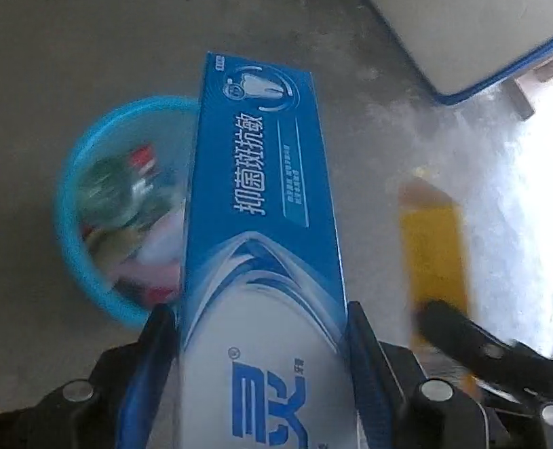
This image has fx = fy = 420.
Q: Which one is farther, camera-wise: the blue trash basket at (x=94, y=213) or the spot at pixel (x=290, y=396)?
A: The blue trash basket at (x=94, y=213).
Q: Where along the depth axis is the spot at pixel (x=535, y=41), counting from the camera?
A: About 835 mm.
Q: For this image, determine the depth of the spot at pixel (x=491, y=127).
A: About 1250 mm.
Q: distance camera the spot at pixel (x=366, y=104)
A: About 933 mm.
